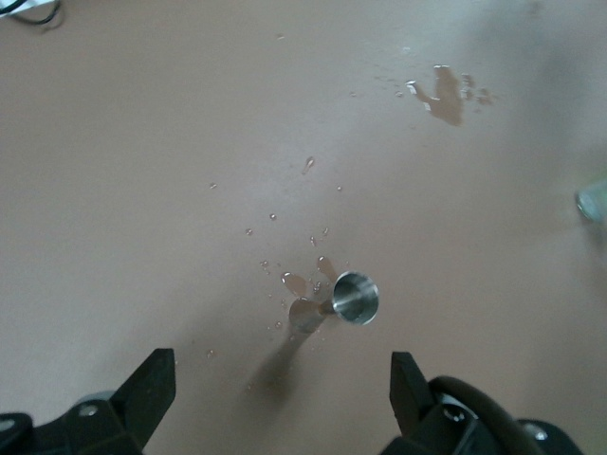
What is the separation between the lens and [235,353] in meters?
0.384

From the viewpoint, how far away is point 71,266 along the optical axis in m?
0.349

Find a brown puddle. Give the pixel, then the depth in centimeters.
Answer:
[446,94], 68.6 centimeters

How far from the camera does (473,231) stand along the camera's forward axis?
59.2 centimetres

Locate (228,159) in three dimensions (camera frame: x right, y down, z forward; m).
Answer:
(-0.097, -0.089, 0.455)

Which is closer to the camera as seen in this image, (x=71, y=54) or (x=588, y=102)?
(x=71, y=54)

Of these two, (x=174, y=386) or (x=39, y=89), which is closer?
(x=174, y=386)

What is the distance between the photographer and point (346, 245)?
0.484m

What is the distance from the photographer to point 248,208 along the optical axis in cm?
44.4

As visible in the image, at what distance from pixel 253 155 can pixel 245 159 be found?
0.013m

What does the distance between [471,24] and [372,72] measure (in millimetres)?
376

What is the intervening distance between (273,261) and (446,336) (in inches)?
10.34

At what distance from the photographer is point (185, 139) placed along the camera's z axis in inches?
17.31

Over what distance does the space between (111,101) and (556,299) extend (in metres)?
0.728

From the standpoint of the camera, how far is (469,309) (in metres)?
0.533

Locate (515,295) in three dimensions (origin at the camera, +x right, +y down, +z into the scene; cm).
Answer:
(33.4, 10.2, 58.3)

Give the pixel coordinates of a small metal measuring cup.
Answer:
(353,297)

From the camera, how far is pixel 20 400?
303mm
